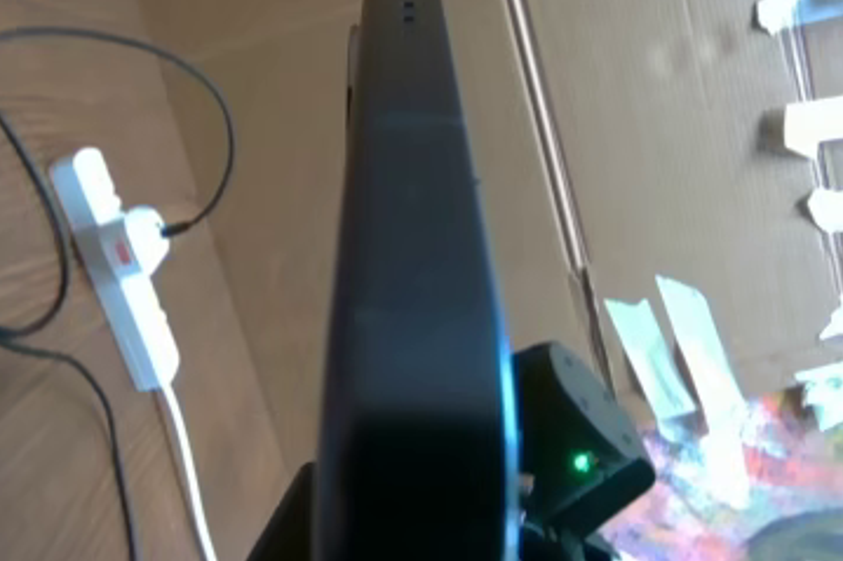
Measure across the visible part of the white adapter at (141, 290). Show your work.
True size ≈ 20.2 cm
Edge pixels: (87, 149), (173, 373)
Size in the image = √((173 - 87)² + (373 - 149)²) = 240 px
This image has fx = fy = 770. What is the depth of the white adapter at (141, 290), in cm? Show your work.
Depth = focal length · true size / size in the image = 770 · 20.2 / 240 = 64.8 cm
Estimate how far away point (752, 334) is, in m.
0.95
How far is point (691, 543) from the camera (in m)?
1.01
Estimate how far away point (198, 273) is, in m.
0.88
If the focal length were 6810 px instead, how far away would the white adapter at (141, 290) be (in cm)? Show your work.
Depth = focal length · true size / size in the image = 6810 · 20.2 / 240 = 573.2 cm
